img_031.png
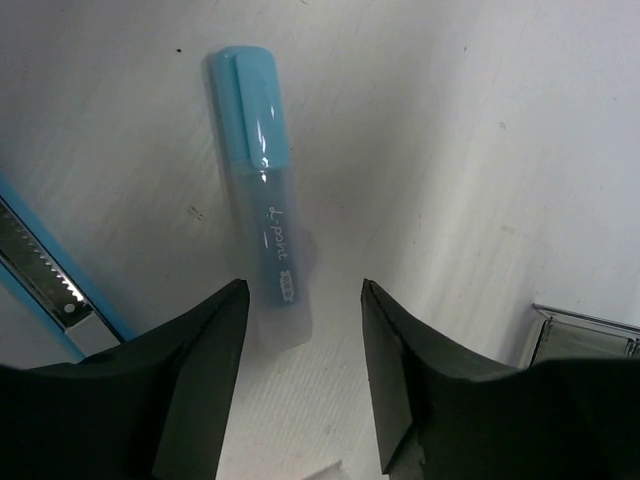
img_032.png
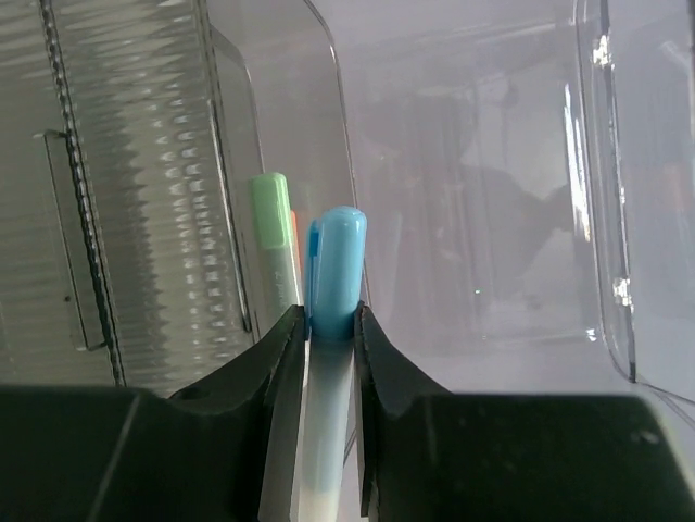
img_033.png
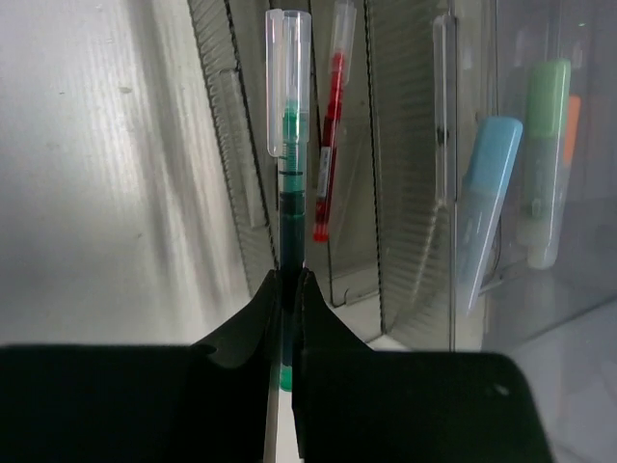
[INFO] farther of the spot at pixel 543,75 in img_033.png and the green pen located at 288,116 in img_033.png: The spot at pixel 543,75 in img_033.png
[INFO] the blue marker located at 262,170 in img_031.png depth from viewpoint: 0.145 m
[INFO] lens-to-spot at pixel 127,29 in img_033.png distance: 0.222 m
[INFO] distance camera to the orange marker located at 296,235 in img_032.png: 0.288 m
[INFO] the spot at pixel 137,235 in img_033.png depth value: 0.244 m
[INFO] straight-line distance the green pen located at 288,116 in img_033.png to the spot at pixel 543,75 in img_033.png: 0.201 m
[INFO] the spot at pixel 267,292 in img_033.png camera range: 0.116 m
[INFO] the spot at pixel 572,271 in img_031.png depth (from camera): 0.294 m
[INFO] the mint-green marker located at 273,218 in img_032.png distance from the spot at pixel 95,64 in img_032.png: 0.140 m
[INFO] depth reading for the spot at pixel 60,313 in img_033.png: 0.229 m
